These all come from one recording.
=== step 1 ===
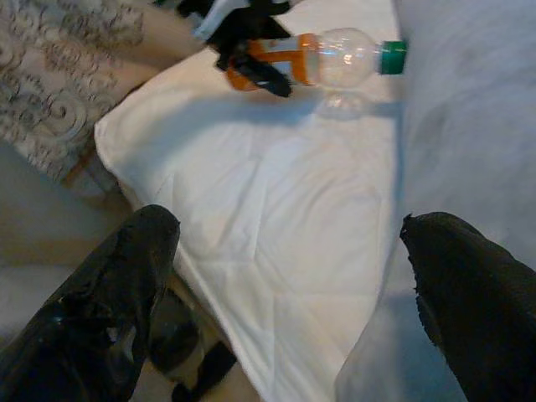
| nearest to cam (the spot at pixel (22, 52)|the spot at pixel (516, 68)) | the spot at pixel (516, 68) |
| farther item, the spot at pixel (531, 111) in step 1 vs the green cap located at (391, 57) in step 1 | the green cap located at (391, 57) in step 1 |
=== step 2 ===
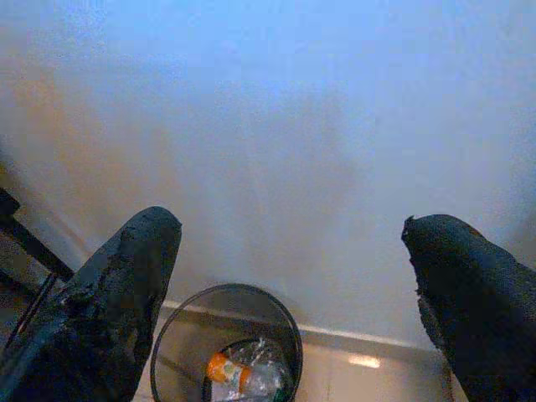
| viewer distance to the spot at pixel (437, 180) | 358 millimetres |
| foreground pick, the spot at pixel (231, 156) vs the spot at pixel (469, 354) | the spot at pixel (469, 354) |
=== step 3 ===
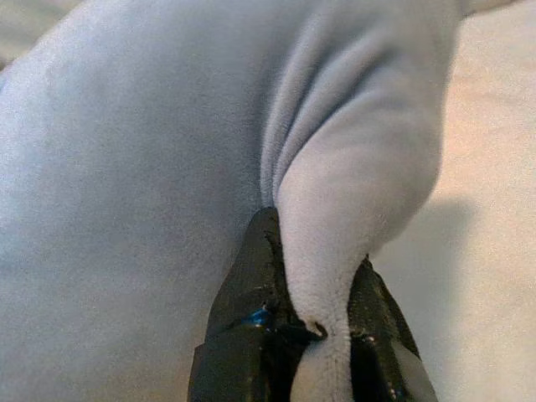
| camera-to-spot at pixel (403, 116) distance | 94 millimetres |
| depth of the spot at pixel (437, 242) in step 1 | 84 millimetres |
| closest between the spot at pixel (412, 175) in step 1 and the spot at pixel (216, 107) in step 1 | the spot at pixel (412, 175) in step 1 |
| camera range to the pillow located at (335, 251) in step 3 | 65 millimetres |
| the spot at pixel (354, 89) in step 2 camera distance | 301 millimetres |
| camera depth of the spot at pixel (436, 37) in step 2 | 253 millimetres |
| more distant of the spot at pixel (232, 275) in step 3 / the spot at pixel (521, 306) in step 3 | the spot at pixel (521, 306) in step 3 |
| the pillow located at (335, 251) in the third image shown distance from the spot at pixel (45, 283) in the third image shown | 76 millimetres |
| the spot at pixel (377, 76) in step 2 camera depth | 287 millimetres |
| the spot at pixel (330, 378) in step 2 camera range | 732 millimetres |
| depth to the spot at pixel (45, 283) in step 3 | 89 millimetres |
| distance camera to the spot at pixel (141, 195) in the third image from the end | 408 millimetres |
